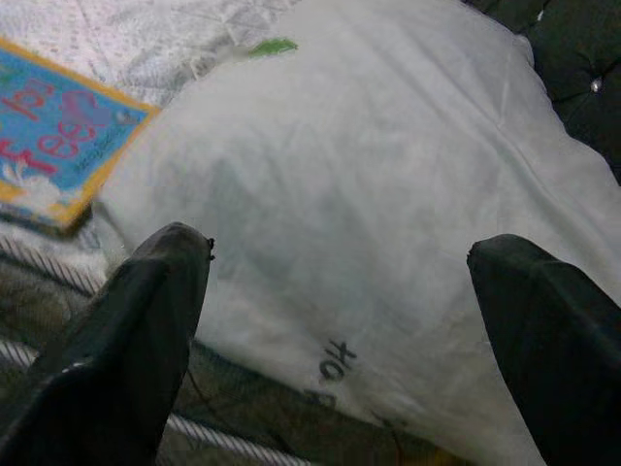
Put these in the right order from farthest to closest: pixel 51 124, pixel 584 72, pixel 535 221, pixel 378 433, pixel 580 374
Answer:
pixel 584 72 > pixel 51 124 > pixel 378 433 > pixel 535 221 > pixel 580 374

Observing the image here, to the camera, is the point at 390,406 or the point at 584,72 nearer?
the point at 390,406

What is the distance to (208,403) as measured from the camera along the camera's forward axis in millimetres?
255

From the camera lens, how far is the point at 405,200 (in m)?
0.201

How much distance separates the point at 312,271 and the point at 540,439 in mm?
141

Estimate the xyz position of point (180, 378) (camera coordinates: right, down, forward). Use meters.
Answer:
(-0.027, 0.030, 0.081)

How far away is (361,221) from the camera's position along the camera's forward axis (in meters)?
0.201

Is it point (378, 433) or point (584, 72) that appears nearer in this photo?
point (378, 433)

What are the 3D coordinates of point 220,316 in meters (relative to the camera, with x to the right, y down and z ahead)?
(-0.050, 0.048, 0.220)

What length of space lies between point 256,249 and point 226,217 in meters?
0.024

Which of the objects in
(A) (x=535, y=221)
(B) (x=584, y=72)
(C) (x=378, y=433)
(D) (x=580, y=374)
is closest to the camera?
(D) (x=580, y=374)

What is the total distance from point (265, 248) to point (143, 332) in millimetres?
152

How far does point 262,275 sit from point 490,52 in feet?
0.823

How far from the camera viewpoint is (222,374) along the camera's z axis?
247 mm

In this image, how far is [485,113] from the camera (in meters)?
0.243

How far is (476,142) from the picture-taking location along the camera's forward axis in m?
0.224

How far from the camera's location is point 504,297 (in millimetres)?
87

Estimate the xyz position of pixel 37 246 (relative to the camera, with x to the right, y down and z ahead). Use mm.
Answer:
(-173, 10, 251)

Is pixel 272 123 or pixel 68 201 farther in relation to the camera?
pixel 68 201

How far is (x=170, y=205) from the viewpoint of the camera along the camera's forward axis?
22.3 centimetres

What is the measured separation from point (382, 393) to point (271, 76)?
19.8 centimetres

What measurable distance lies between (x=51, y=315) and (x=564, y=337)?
0.896 ft

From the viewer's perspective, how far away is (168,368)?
0.239 ft
